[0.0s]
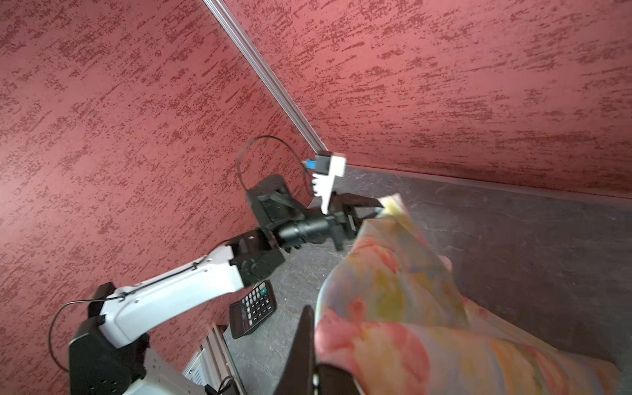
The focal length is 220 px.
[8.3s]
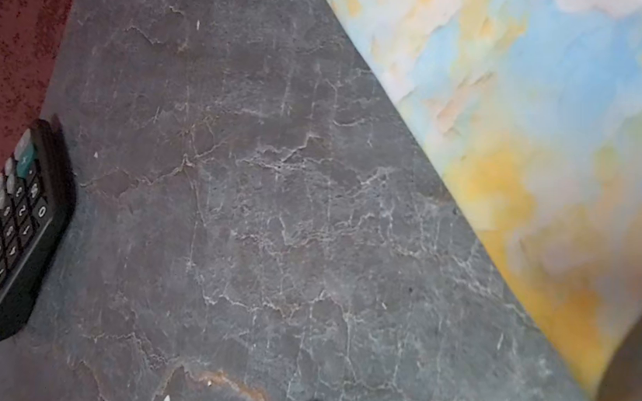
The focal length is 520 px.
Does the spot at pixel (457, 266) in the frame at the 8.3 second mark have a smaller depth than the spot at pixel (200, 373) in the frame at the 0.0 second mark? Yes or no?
Yes.
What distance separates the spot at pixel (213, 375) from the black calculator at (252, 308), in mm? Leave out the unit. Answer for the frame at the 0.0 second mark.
207
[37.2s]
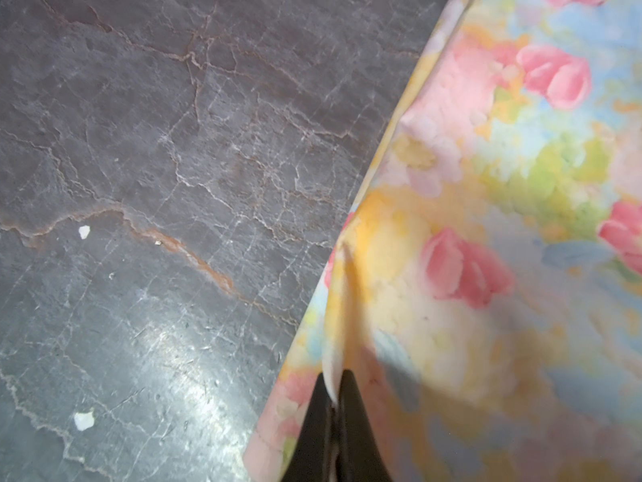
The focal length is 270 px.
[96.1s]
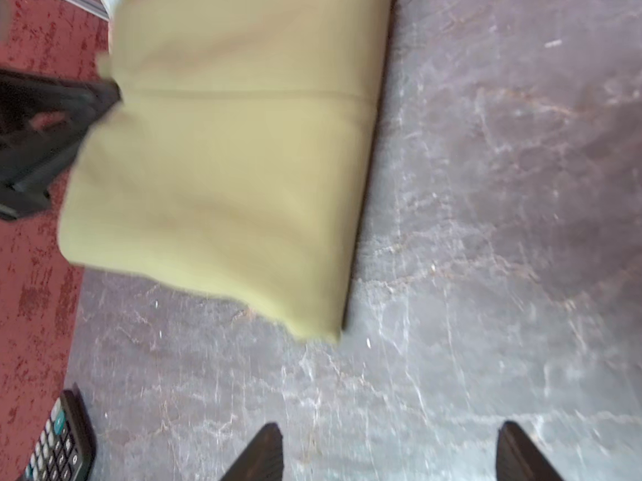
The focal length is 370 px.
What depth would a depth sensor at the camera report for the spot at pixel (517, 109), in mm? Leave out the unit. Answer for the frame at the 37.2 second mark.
118
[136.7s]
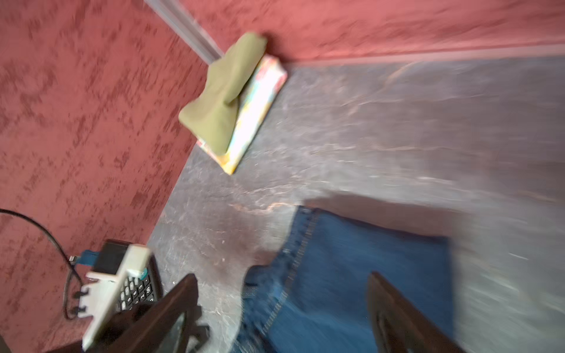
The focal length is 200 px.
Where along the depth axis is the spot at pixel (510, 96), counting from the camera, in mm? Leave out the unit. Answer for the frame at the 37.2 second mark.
119
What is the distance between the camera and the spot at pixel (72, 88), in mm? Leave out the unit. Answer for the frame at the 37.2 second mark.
161
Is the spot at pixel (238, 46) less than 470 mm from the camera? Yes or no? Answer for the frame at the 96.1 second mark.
Yes.
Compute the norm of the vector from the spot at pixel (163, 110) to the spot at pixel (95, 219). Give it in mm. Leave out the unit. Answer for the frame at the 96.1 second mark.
73
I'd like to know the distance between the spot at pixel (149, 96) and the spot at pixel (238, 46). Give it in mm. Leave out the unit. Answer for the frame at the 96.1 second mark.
69
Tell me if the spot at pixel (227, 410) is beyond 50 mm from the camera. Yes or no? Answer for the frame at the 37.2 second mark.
Yes.
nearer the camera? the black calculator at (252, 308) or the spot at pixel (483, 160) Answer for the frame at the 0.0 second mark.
spot at pixel (483, 160)
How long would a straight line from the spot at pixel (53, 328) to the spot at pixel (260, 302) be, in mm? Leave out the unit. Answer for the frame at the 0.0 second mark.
499
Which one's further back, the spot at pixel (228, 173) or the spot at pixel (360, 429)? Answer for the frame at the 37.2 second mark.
spot at pixel (228, 173)
